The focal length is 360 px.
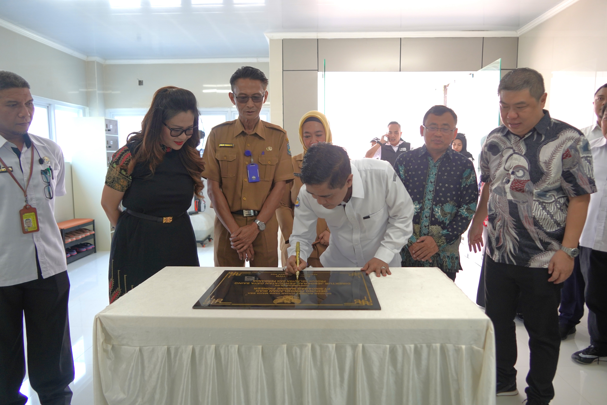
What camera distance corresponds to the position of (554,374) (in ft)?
5.95

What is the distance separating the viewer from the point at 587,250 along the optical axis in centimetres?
248

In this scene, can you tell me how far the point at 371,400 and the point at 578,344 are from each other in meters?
2.38

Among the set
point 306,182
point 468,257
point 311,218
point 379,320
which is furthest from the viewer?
point 468,257

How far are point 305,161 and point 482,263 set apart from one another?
243 cm

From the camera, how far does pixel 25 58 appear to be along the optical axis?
4.93m

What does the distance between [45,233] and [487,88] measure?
3.89 m

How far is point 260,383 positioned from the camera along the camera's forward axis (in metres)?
1.12

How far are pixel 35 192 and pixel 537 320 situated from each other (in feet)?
8.35

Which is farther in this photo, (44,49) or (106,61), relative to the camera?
(106,61)

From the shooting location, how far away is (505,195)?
172 cm

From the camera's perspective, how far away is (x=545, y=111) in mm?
1659

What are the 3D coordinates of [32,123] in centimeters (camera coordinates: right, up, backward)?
(-362, 106, -474)

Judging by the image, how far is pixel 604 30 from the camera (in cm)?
326

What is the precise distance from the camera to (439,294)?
1.28m

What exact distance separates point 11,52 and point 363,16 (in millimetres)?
4622

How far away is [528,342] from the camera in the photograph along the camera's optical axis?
1.85 m

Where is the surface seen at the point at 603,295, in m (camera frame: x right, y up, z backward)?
(1.99, -0.61, -2.36)

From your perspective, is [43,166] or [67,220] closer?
[43,166]

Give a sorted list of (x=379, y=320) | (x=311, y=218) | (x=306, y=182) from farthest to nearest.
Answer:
(x=311, y=218) > (x=306, y=182) > (x=379, y=320)

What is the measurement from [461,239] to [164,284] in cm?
441

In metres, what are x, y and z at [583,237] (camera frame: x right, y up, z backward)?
(1.97, -0.25, -2.50)

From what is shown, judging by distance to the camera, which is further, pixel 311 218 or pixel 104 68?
pixel 104 68
